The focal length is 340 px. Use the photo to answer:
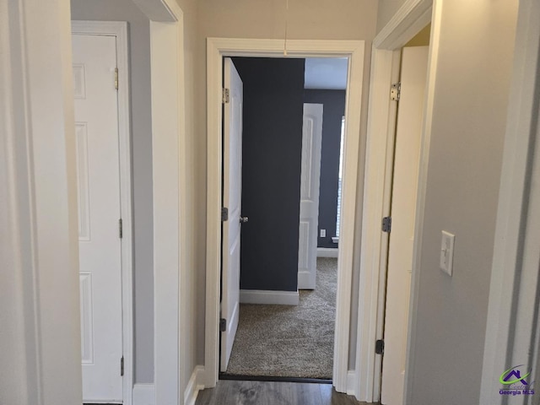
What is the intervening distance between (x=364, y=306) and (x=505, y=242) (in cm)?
148

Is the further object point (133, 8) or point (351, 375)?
point (351, 375)

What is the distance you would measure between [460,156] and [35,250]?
3.51 feet

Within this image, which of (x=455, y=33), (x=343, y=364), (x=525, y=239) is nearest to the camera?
(x=525, y=239)

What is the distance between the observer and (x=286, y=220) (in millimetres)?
3373

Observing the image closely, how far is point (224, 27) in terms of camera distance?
198 cm

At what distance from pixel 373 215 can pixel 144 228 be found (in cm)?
129

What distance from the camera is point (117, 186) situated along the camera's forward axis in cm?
186

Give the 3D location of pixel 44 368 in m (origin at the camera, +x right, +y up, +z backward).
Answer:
(-0.41, -0.30, -0.63)

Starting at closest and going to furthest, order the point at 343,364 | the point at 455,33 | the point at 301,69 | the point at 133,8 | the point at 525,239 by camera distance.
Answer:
the point at 525,239 < the point at 455,33 < the point at 133,8 < the point at 343,364 < the point at 301,69

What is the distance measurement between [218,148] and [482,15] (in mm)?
1464

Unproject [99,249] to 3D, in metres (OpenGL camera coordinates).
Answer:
(-0.94, -0.26, -1.90)

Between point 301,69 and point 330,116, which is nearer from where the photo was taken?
point 301,69

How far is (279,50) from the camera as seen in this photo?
1.98m

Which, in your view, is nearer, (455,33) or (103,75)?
(455,33)

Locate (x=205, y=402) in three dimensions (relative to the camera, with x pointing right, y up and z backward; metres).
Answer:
(-0.38, -1.19, -2.05)

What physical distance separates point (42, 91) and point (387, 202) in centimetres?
176

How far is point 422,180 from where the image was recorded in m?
1.26

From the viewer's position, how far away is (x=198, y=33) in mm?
1979

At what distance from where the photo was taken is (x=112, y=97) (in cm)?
181

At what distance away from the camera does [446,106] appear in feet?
3.63

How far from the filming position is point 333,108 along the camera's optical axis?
515 cm

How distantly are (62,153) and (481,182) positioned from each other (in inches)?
38.7
